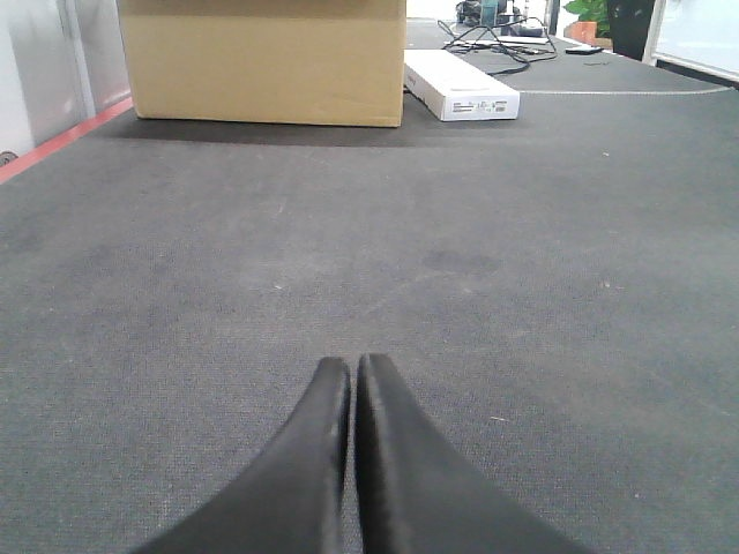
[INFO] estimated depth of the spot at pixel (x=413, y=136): 36.6 inches.
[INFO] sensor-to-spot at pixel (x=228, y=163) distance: 31.1 inches.
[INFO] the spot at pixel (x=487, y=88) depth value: 41.6 inches.
